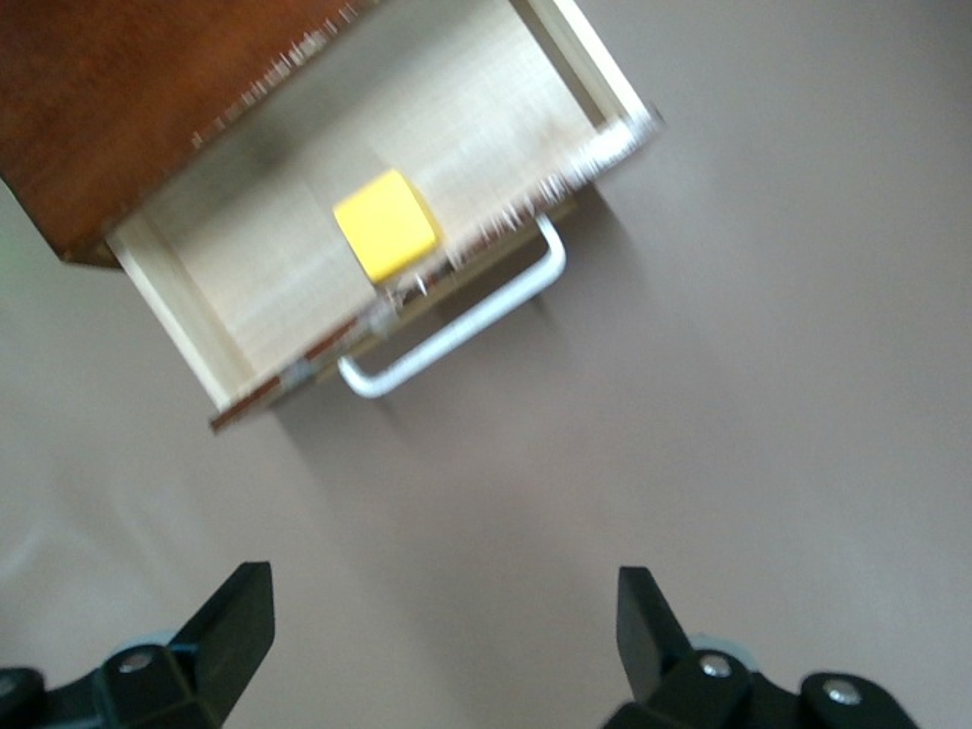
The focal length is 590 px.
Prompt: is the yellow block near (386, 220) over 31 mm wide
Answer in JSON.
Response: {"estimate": true}

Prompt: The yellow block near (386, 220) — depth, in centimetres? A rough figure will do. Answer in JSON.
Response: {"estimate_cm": 37}

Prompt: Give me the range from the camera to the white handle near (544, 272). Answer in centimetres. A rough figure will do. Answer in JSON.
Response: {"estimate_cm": 36}

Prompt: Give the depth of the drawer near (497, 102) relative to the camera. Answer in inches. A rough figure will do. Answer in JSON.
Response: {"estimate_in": 16}

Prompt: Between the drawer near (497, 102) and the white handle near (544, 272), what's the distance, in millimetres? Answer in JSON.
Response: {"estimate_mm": 128}

